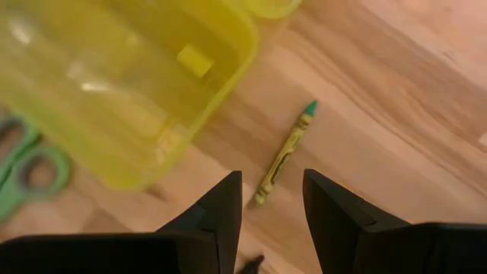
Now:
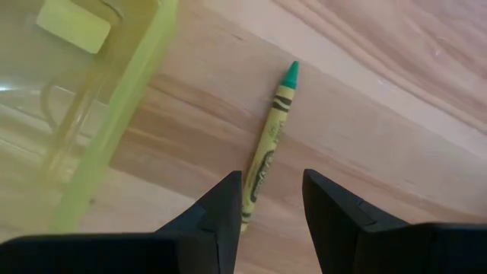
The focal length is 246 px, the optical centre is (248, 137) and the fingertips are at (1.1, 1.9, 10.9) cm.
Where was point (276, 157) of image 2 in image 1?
[292, 158]
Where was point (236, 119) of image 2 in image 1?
[271, 129]
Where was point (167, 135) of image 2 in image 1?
[228, 130]
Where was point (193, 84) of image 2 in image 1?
[250, 103]
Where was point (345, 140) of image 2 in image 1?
[342, 157]
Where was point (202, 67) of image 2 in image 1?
[257, 94]
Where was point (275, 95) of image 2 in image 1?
[299, 118]
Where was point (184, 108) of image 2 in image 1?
[241, 116]
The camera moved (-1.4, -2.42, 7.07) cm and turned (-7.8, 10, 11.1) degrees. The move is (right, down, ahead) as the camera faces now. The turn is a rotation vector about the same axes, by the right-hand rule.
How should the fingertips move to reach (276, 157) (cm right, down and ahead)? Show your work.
In image 1: (292, 158)
Lens distortion: small
With the camera's turn undone = (292, 158) rotated by (7.8, -10, -11.1) degrees = (249, 120)
Disparity in y = 120 - 157 = -37 px
Pixels from centre = 120 - 137 = -17 px
Depth = (focal length × move down - pixels from centre × move ahead) / disparity = (246 × (-2.42) - (-17) × 7.07) / (-37) = (-595.32 - (-120.19)) / (-37) = -475.13 / (-37) = 12.8 cm
Right of the camera = (x - centre x) × depth / focal length = (276 - 248) × 12.8 / 246 = 1.5 cm
Down from the camera = (y - centre y) × depth / focal length = (157 - 137) × 12.8 / 246 = 1.0 cm
Offset = (right, down, depth) - fingertips = (1.5, 1.0, 12.8) - (1.1, 1.9, 10.9) = (0.4, -0.9, 1.9) cm
Would the fingertips close on that exact spot? no
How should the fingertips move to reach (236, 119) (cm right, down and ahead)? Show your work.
In image 1: (271, 129)
Lens distortion: small
With the camera's turn undone = (271, 129) rotated by (7.8, -10, -11.1) degrees = (223, 95)
Disparity in y = 95 - 119 = -24 px
Pixels from centre = 95 - 137 = -42 px
Depth = (focal length × move down - pixels from centre × move ahead) / disparity = (246 × (-2.42) - (-42) × 7.07) / (-24) = (-595.32 - (-296.94)) / (-24) = -298.38 / (-24) = 12.4 cm
Right of the camera = (x - centre x) × depth / focal length = (236 - 248) × 12.4 / 246 = -0.6 cm
Down from the camera = (y - centre y) × depth / focal length = (119 - 137) × 12.4 / 246 = -0.9 cm
Offset = (right, down, depth) - fingertips = (-0.6, -0.9, 12.4) - (1.1, 1.9, 10.9) = (-1.7, -2.8, 1.5) cm
Would the fingertips close on that exact spot? no
